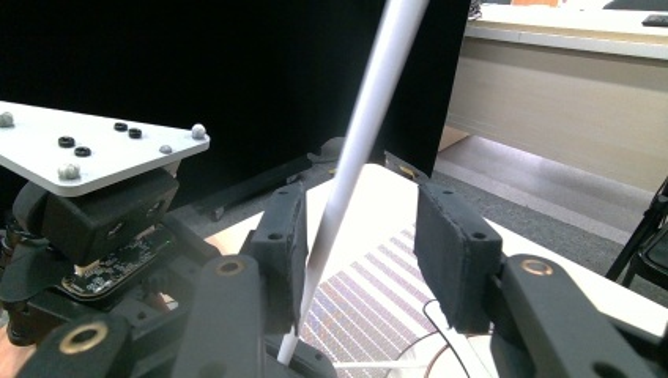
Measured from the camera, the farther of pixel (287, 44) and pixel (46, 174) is pixel (287, 44).
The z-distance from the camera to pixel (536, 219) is one hundred forty-six centimetres.
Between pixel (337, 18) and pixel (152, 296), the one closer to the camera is pixel (152, 296).
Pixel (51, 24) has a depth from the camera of ninety centimetres.
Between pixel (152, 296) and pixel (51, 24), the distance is one hundred ten centimetres.
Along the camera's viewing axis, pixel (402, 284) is thirty-nine centimetres out.
